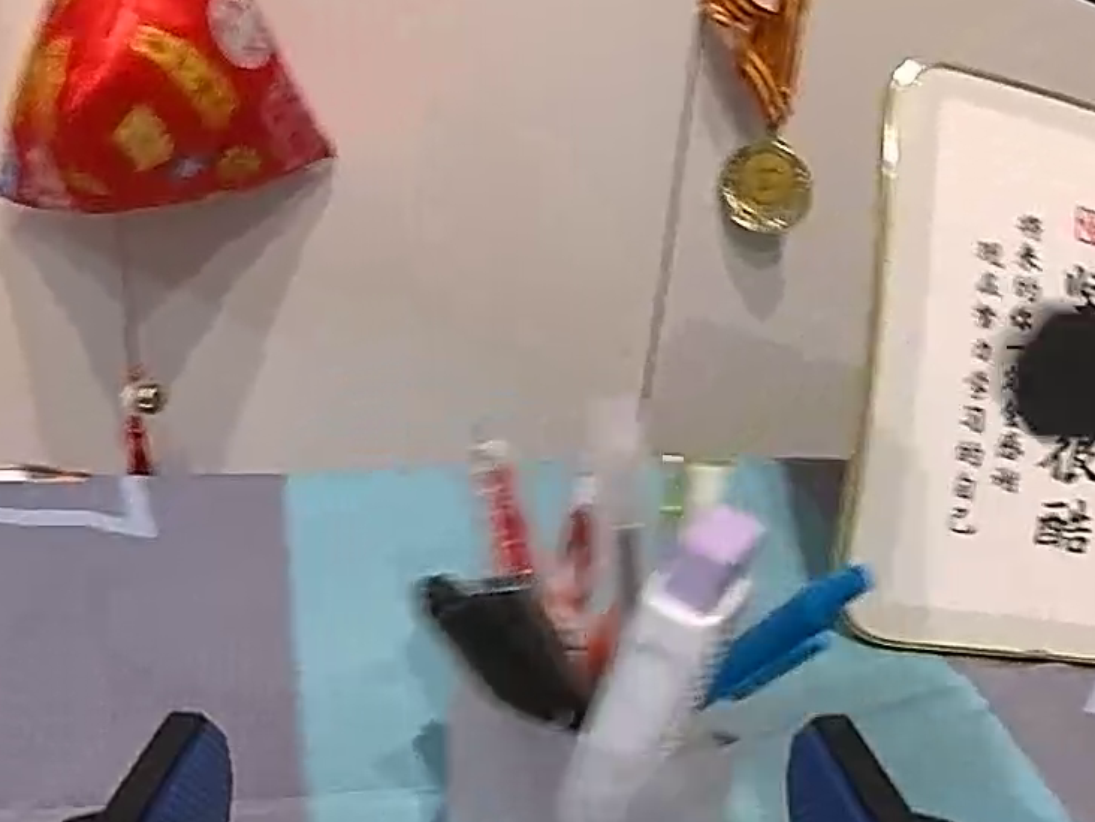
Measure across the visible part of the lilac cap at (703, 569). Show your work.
True size ≈ 2.0 cm
Edge pixels: (684, 605), (737, 510)
Apparent size = sqrt((737 - 684)^2 + (605 - 510)^2) = 109 px
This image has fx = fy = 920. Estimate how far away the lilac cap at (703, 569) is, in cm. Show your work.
Depth = focal length * true size / apparent size = 920 * 2.0 / 109 = 16.9 cm
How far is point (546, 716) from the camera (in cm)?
17.9
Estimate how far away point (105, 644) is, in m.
0.309
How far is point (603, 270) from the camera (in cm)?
61.8
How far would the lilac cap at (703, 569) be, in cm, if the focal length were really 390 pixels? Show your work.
Depth = focal length * true size / apparent size = 390 * 2.0 / 109 = 7.2 cm
